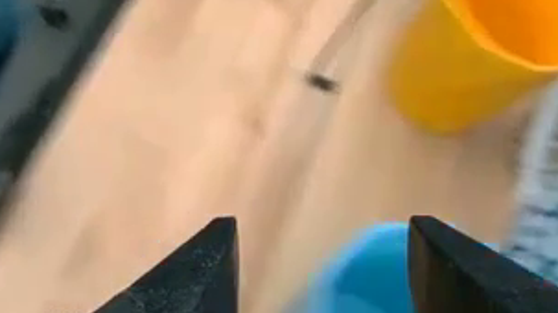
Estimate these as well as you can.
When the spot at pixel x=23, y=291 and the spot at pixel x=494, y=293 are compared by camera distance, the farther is the spot at pixel x=23, y=291.
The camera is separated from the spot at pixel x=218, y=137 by 48 centimeters.
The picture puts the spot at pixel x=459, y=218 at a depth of 35 centimeters.
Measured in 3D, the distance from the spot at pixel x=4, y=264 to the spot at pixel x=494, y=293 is 40 centimeters.
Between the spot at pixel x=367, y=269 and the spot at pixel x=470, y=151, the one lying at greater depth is the spot at pixel x=470, y=151.
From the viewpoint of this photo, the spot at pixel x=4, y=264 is 40 centimeters away.
